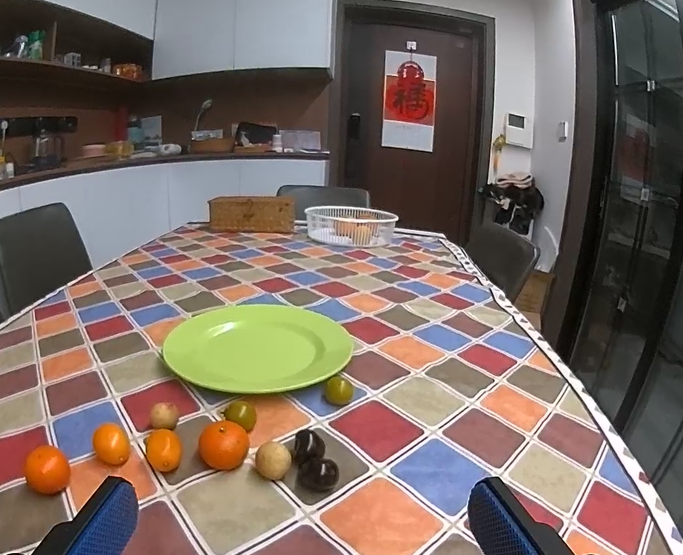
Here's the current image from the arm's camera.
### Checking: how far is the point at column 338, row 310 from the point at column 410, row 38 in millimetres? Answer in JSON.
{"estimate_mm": 2420}

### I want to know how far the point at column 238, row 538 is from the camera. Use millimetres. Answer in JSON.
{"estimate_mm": 215}

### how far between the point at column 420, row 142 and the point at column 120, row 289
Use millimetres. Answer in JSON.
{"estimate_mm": 2262}

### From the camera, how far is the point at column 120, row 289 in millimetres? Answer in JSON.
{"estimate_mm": 660}

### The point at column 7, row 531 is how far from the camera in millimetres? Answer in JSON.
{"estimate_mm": 169}

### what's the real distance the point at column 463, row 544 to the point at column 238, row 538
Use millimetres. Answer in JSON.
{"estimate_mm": 155}

